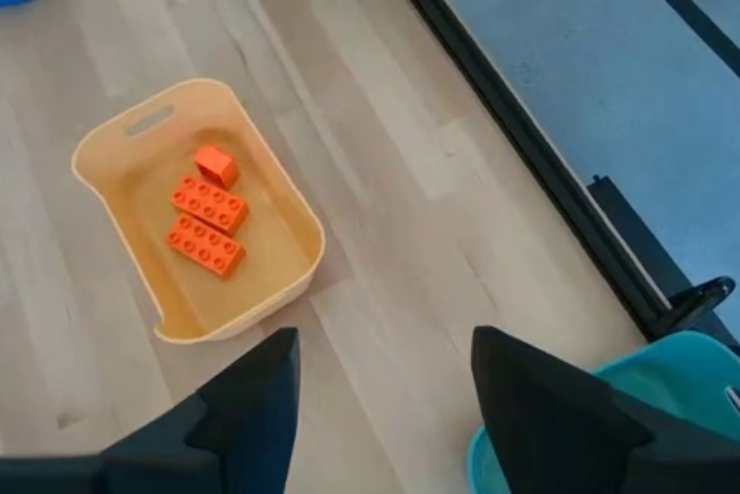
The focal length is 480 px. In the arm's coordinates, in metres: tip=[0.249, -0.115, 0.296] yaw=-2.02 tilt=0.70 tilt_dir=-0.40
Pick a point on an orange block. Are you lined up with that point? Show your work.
Orange block: pixel (213, 249)
Where the gripper would land if lowered straight down: (366, 414)
Error right in the image ≈ -0.135 m
Error up in the image ≈ 0.139 m
Image right, in the arm's axes = (cos(yaw), sin(yaw)) = (cos(-2.02), sin(-2.02)) = (-0.434, -0.901)
Image up, in the arm's axes = (-sin(yaw), cos(yaw)) = (0.901, -0.434)
Move = error right · image right + error up · image up = -0.135 · (-0.434, -0.901) + 0.139 · (0.901, -0.434) = (0.184, 0.061) m
Target = tip + move = (0.249, -0.115) + (0.184, 0.061) = (0.433, -0.054) m
Distance to move = √(0.184² + 0.061²) = 0.194 m
Lined up (within 0.02 m)? 0.194 ≥ 0.02, so no
